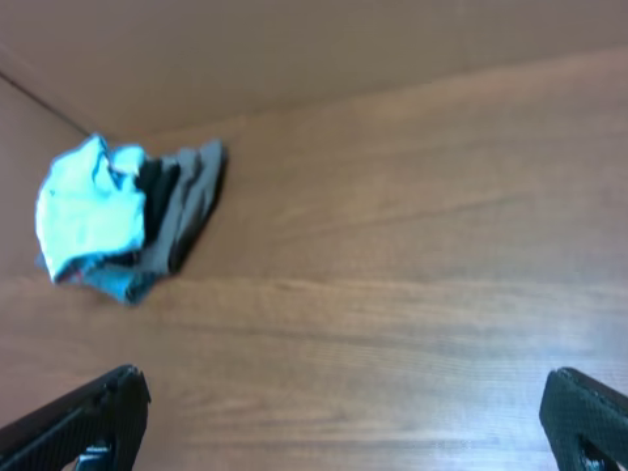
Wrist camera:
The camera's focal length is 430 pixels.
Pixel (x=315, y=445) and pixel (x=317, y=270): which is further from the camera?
pixel (x=317, y=270)
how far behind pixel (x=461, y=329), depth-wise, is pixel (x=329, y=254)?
5.3 in
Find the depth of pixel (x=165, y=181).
27.4 in
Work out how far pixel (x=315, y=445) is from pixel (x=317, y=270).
8.6 in
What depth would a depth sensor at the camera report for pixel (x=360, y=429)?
17.5 in
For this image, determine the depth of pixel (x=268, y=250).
25.2 in
